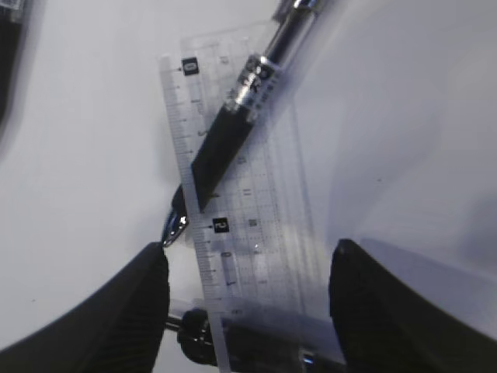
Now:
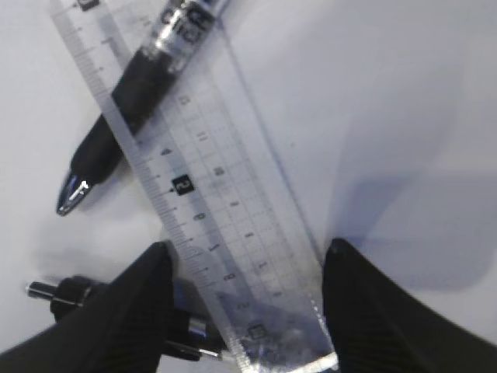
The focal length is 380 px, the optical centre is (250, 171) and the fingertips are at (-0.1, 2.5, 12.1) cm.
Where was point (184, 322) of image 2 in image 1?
[283, 348]
